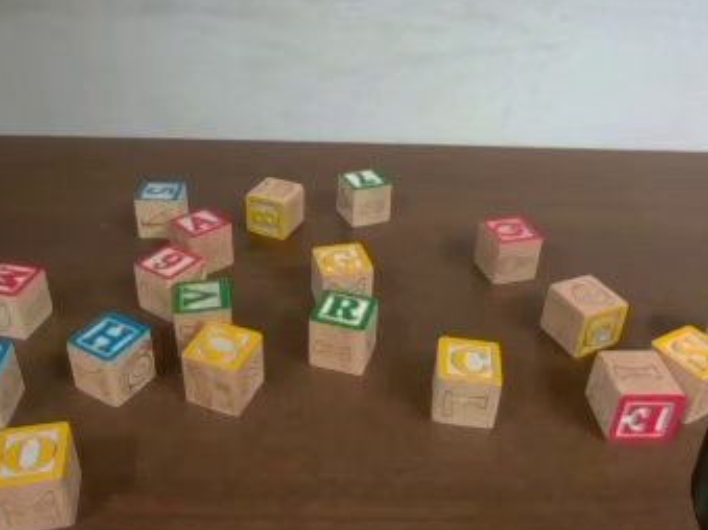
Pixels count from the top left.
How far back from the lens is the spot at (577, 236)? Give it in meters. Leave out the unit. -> 0.493
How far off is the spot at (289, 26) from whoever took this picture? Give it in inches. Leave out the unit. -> 22.1
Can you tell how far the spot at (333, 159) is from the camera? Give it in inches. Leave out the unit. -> 23.3
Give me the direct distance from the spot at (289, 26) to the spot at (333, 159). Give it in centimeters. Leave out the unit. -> 11.9
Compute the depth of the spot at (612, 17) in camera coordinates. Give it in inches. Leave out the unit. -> 22.1
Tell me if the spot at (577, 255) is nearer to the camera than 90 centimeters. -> yes
